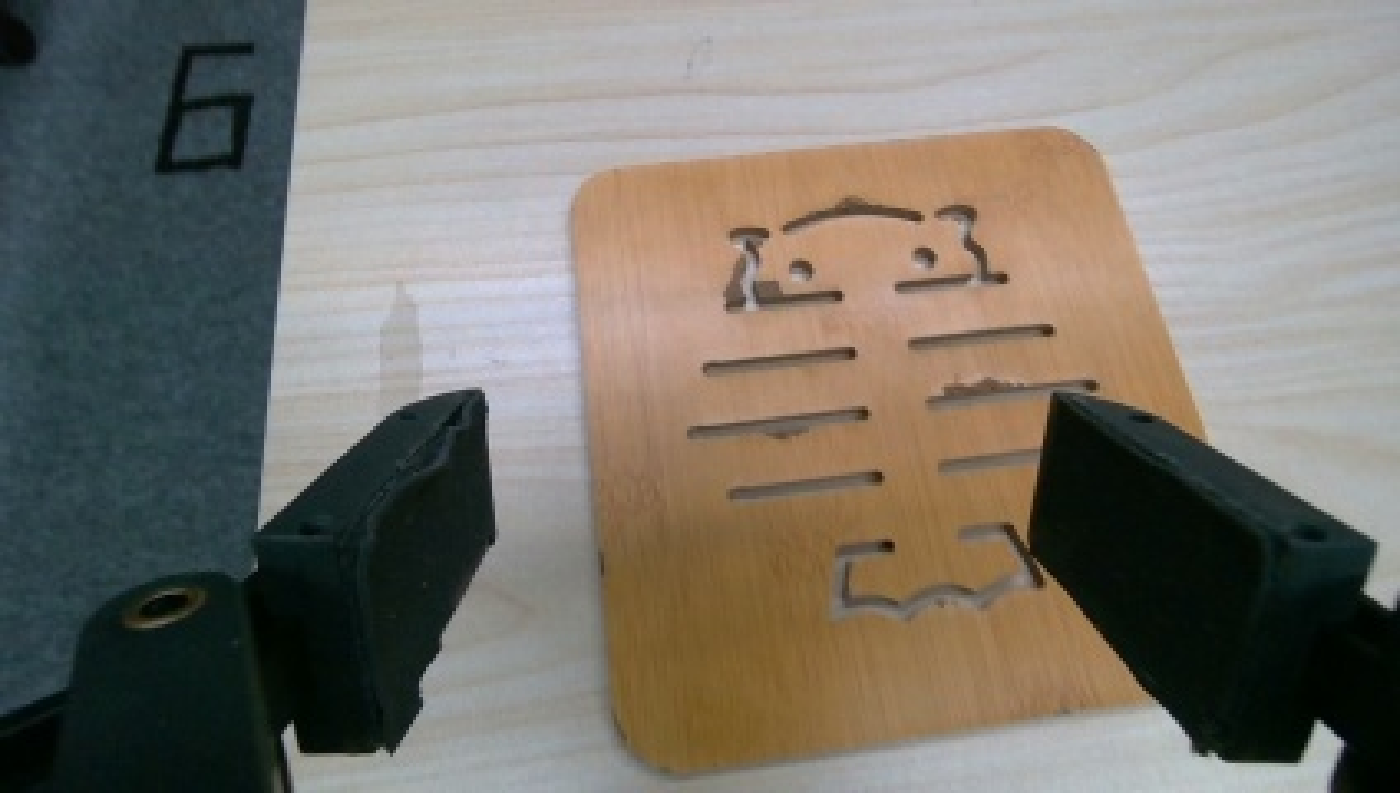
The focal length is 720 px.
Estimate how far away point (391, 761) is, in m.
0.143
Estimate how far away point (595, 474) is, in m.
0.162
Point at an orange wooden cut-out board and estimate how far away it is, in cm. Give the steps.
Location: (846, 302)
Edge pixels: (865, 148), (922, 733)
Size in the image = sqrt((922 - 865)**2 + (733 - 148)**2) = 588 px
True size ~ 14.3 cm
Distance from the camera = focal length * true size / size in the image = 720 * 14.3 / 588 = 17.5 cm
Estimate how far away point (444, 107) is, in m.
0.196
